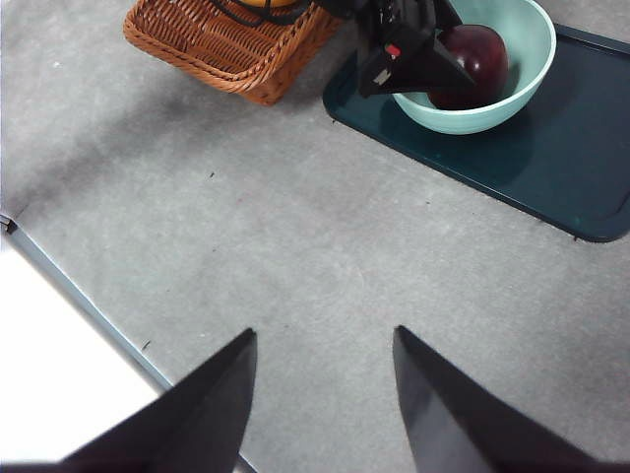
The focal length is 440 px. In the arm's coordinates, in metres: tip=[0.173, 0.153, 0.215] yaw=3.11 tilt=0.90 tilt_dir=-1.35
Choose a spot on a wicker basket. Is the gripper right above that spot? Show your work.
Wicker basket: pixel (268, 73)
Going straight down, the gripper lands at: (411, 418)
Offset right in the picture ≈ -0.084 m
Offset up in the picture ≈ 0.252 m
Picture right, in the arm's axes = (cos(yaw), sin(yaw)) = (cos(3.11), sin(3.11)) = (-1.000, 0.032)
Picture up, in the arm's axes = (-sin(yaw), cos(yaw)) = (-0.032, -1.000)
Move = offset right × picture right + offset up × picture up = -0.084 × (-1.000, 0.032) + 0.252 × (-0.032, -1.000) = (0.076, -0.255) m
Goal = tip + move = (0.173, 0.153) + (0.076, -0.255) = (0.249, -0.102) m
Length of the move = √(0.076² + (-0.255)²) = 0.266 m
Lined up (within 0.02 m)? 0.266 ≥ 0.02, so no
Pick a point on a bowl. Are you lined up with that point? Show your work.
Bowl: pixel (522, 22)
Going straight down, the gripper lands at: (411, 418)
Offset right in the picture ≈ 0.110 m
Offset up in the picture ≈ 0.263 m
Picture right, in the arm's axes = (cos(yaw), sin(yaw)) = (cos(3.11), sin(3.11)) = (-1.000, 0.032)
Picture up, in the arm's axes = (-sin(yaw), cos(yaw)) = (-0.032, -1.000)
Move = offset right × picture right + offset up × picture up = 0.110 × (-1.000, 0.032) + 0.263 × (-0.032, -1.000) = (-0.118, -0.259) m
Goal = tip + move = (0.173, 0.153) + (-0.118, -0.259) = (0.055, -0.106) m
Length of the move = √((-0.118)² + (-0.259)²) = 0.285 m
Lined up (within 0.02 m)? 0.285 ≥ 0.02, so no
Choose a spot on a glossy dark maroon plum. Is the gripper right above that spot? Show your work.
Glossy dark maroon plum: pixel (475, 44)
Going straight down, the gripper lands at: (411, 418)
Offset right in the picture ≈ 0.074 m
Offset up in the picture ≈ 0.234 m
Picture right, in the arm's axes = (cos(yaw), sin(yaw)) = (cos(3.11), sin(3.11)) = (-1.000, 0.032)
Picture up, in the arm's axes = (-sin(yaw), cos(yaw)) = (-0.032, -1.000)
Move = offset right × picture right + offset up × picture up = 0.074 × (-1.000, 0.032) + 0.234 × (-0.032, -1.000) = (-0.081, -0.232) m
Goal = tip + move = (0.173, 0.153) + (-0.081, -0.232) = (0.092, -0.079) m
Length of the move = √((-0.081)² + (-0.232)²) = 0.246 m
Lined up (within 0.02 m)? 0.246 ≥ 0.02, so no
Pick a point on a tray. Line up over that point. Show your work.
Tray: pixel (556, 162)
Going straight down, the gripper lands at: (411, 418)
Offset right in the picture ≈ 0.121 m
Offset up in the picture ≈ 0.171 m
Picture right, in the arm's axes = (cos(yaw), sin(yaw)) = (cos(3.11), sin(3.11)) = (-1.000, 0.032)
Picture up, in the arm's axes = (-sin(yaw), cos(yaw)) = (-0.032, -1.000)
Move = offset right × picture right + offset up × picture up = 0.121 × (-1.000, 0.032) + 0.171 × (-0.032, -1.000) = (-0.126, -0.167) m
Goal = tip + move = (0.173, 0.153) + (-0.126, -0.167) = (0.047, -0.014) m
Length of the move = √((-0.126)² + (-0.167)²) = 0.209 m
Lined up before moving (within 0.02 m)? 0.209 ≥ 0.02, so no
